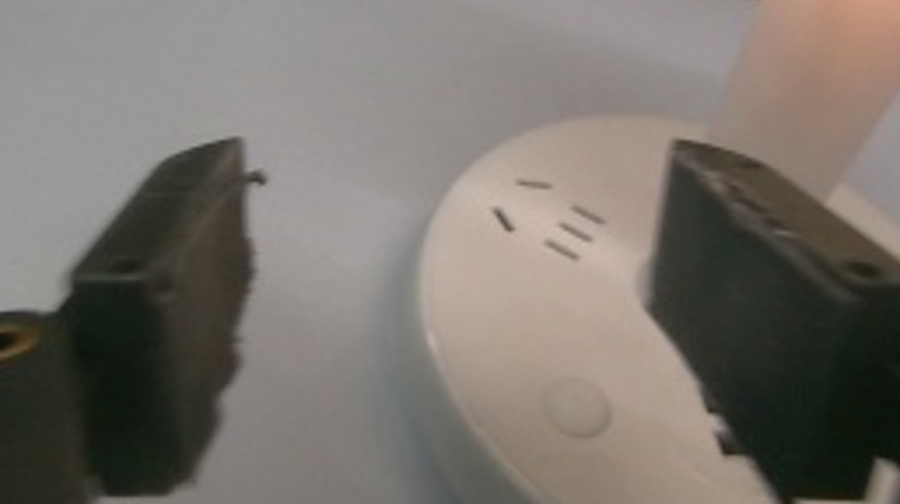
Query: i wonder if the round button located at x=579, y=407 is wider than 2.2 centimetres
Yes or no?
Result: No.
